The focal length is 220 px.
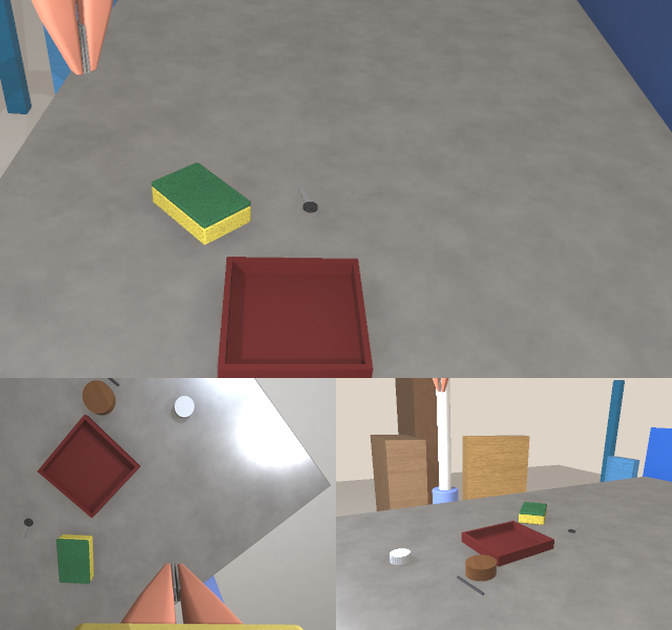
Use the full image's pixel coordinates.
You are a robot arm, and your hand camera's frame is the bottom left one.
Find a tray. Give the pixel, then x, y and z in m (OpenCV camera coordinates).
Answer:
(89, 467), at (-0.165, -0.077, 0.450)

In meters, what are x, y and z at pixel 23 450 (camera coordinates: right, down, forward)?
(-0.297, -0.111, 0.444)

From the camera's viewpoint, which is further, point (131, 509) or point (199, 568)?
point (199, 568)

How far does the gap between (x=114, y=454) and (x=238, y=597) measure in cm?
134.7

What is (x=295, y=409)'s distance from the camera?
114.6 cm

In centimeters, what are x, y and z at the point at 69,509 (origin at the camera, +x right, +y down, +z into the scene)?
(-21.6, 1.3, 47.6)

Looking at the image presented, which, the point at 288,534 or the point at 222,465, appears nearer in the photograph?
the point at 222,465

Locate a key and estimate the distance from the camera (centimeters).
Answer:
(27,525), 48.0 centimeters

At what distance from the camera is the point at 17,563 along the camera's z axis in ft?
1.660

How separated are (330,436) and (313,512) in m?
0.435

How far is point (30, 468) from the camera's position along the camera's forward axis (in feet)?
1.487

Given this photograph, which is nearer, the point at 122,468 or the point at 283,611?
the point at 122,468

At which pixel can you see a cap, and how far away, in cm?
(184,406), 41.2 cm

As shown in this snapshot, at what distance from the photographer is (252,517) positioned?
0.484 metres

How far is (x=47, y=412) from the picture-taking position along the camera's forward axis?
1.400 feet

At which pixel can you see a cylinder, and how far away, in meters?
[99, 397], 0.400 meters

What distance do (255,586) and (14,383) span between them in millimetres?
1522

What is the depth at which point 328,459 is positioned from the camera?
1.212 meters

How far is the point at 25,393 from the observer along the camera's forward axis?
41.8 centimetres

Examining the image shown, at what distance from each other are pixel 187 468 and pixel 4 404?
382mm

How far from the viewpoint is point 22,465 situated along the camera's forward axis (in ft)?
1.480

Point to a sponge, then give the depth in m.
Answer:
[75,558], 0.471 m
